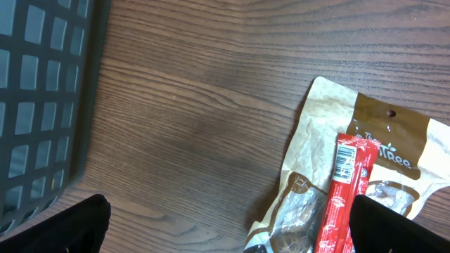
Project the fingertip-to-brown snack bag near (410,175) vector onto the approach axis: how long is it?
(A) 0.095 m
(B) 0.044 m
Answer: (A) 0.095 m
What lateral correction lines the TCP up with the brown snack bag near (410,175)?
(A) left: 0.168 m
(B) right: 0.168 m
Answer: (B) right: 0.168 m
